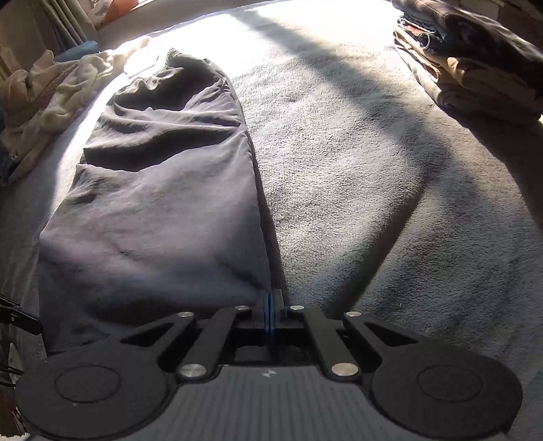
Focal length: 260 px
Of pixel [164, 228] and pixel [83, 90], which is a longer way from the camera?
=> Pixel [83, 90].
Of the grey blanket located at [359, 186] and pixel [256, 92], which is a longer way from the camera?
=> Pixel [256, 92].
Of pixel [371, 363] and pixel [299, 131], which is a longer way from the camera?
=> Pixel [299, 131].
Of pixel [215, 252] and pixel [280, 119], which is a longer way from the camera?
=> Pixel [280, 119].
